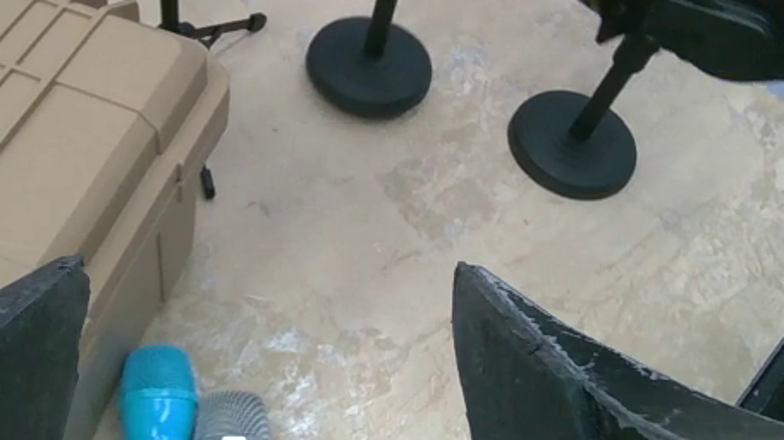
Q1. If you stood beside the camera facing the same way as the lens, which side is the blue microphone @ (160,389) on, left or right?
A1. Left

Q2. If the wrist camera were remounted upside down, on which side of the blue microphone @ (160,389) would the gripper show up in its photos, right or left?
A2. Left

